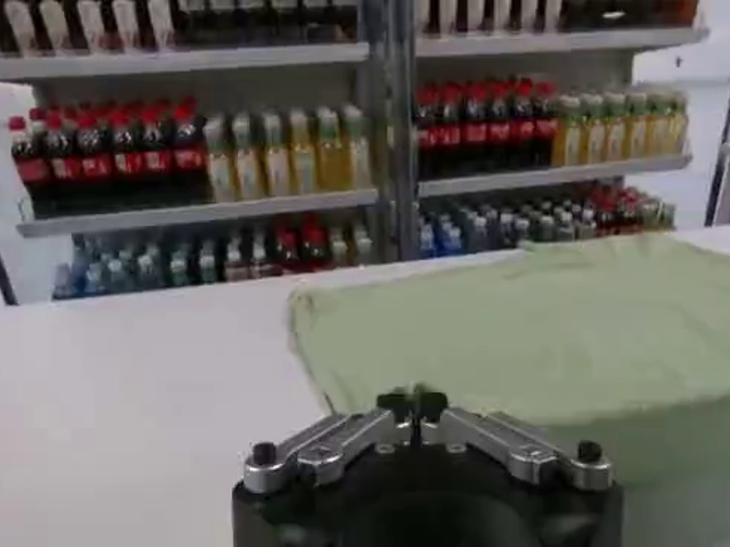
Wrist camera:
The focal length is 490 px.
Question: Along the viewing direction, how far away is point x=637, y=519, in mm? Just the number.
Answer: 273

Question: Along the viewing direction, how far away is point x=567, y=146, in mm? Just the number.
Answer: 1398

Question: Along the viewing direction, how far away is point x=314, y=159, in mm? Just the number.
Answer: 1296

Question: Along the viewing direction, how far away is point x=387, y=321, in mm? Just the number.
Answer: 505

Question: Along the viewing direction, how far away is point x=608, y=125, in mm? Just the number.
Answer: 1401

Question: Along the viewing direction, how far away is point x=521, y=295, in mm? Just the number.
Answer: 541

